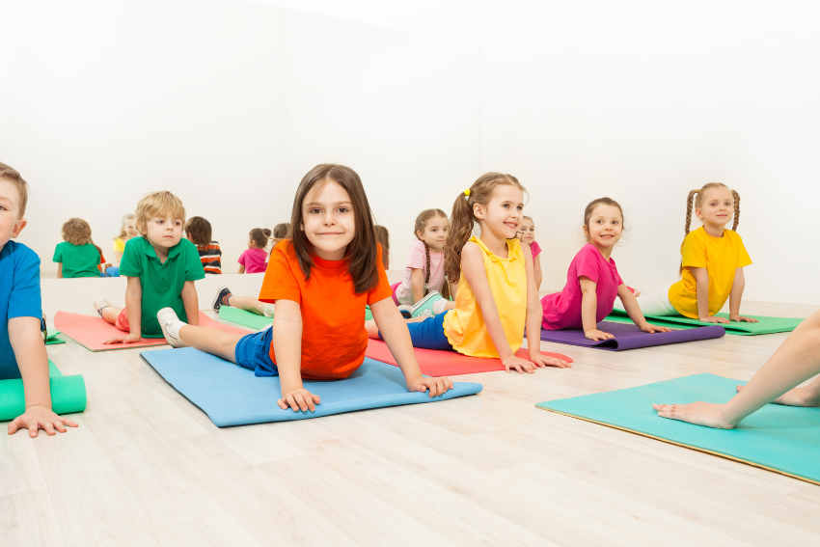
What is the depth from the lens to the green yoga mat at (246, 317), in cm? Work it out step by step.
Edge pixels: (219, 310), (270, 324)
Physical span across the view ≈ 35.1 cm
Span in the image = sqrt((270 - 219)^2 + (324 - 310)^2) = 53 px
Focal length ≈ 610 px
Distance from the camera = focal length * physical span / span in the image = 610 * 35.1 / 53 = 404.0 cm
